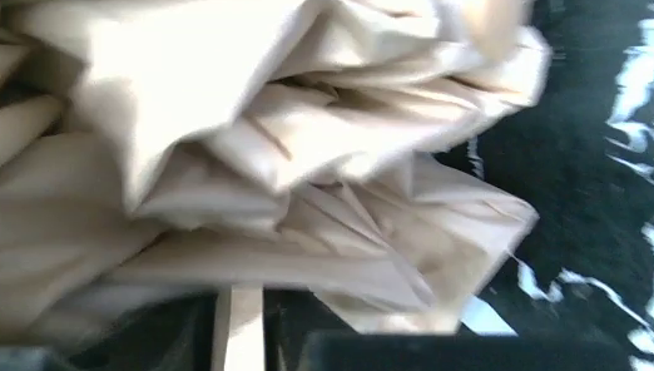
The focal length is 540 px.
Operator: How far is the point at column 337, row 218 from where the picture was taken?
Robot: About 0.117 m from the camera.
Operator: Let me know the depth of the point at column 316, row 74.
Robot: About 0.097 m.
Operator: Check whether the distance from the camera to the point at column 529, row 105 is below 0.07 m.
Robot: No
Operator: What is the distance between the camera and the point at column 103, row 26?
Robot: Looks like 0.088 m.
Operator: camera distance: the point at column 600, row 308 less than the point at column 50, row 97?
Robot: No
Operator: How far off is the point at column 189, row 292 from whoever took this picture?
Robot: 0.103 m.
